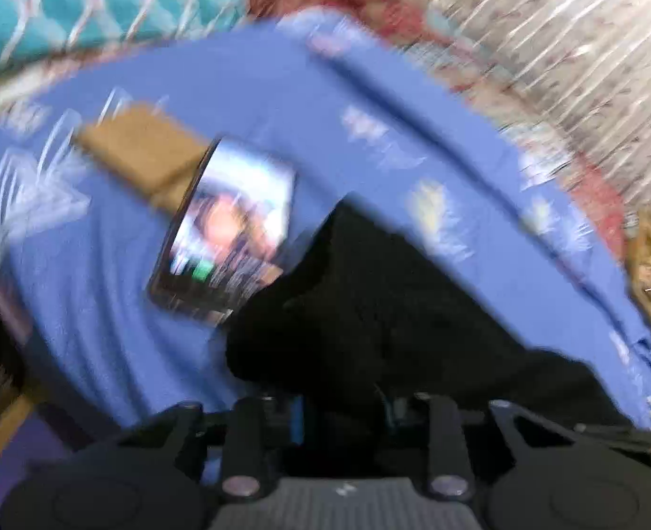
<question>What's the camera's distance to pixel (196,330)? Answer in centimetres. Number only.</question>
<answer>17.2</answer>
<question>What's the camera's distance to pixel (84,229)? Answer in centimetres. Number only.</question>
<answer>18.0</answer>
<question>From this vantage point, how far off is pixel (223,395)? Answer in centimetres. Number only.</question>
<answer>15.8</answer>
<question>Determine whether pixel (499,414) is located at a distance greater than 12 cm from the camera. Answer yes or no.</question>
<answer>No.</answer>
